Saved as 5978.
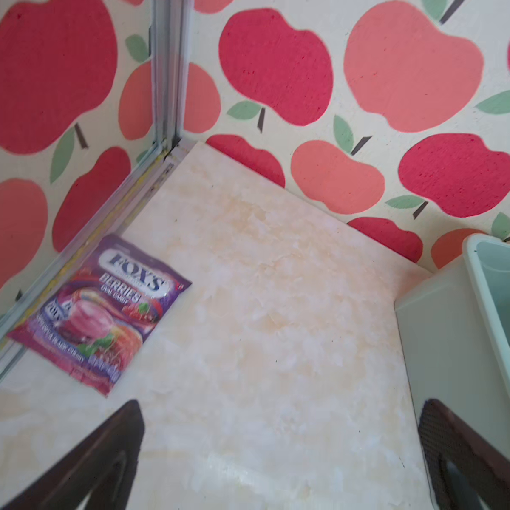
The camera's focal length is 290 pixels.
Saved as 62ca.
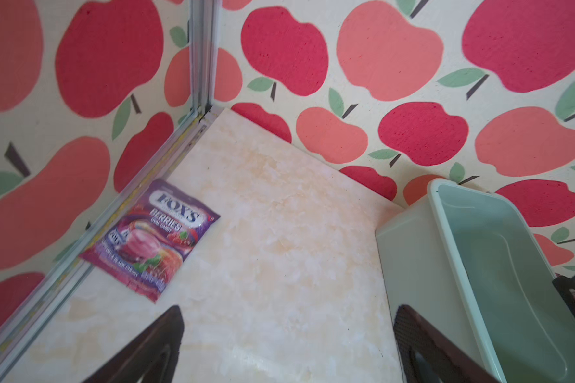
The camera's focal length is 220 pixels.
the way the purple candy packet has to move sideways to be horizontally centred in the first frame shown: right.
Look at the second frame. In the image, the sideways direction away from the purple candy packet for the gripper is right.
